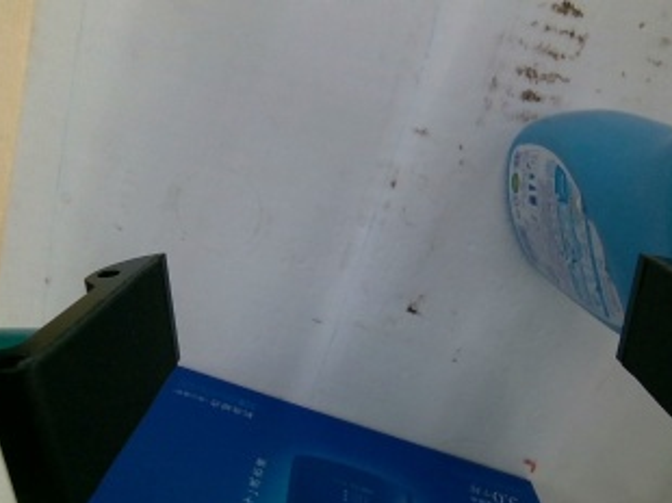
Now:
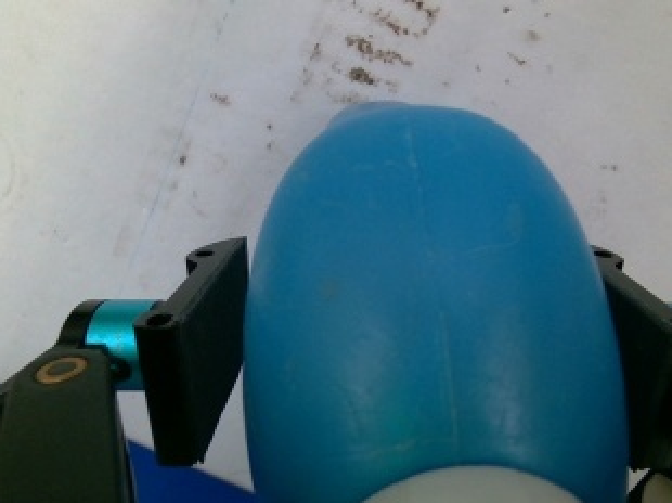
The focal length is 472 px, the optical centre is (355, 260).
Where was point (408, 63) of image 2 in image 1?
[567, 80]
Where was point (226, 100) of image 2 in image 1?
[425, 132]
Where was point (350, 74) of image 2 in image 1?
[521, 96]
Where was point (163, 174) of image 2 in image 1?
[378, 197]
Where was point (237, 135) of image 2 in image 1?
[435, 158]
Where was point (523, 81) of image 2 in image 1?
[661, 78]
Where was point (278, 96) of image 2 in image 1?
[466, 122]
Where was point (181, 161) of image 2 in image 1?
[392, 185]
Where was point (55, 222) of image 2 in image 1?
[293, 249]
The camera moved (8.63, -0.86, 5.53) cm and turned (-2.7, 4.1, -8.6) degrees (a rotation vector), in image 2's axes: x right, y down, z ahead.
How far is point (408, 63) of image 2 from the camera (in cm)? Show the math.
Same point in image 1: (567, 80)
Lens distortion: small
Without the rotation = (567, 80) rotated by (2.7, -4.1, 8.6) degrees = (556, 91)
Disparity in x = 556 - 408 = 148 px
Pixels from centre = 556 - 355 = 201 px
Depth = (focal length * move right - pixels from centre * move ahead) / disparity = (472 * 8.63 - 201 * 5.53) / 148 = (4073.36 - 1111.53) / 148 = 2961.83 / 148 = 20.0 cm
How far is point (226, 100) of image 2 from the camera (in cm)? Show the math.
Same point in image 1: (425, 132)
Lens distortion: small
Without the rotation = (425, 132) rotated by (2.7, -4.1, 8.6) degrees = (412, 119)
Disparity in x = 412 - 226 = 186 px
Pixels from centre = 412 - 355 = 57 px
Depth = (focal length * move right - pixels from centre * move ahead) / disparity = (472 * 8.63 - 57 * 5.53) / 186 = (4073.36 - 315.21) / 186 = 3758.15 / 186 = 20.2 cm
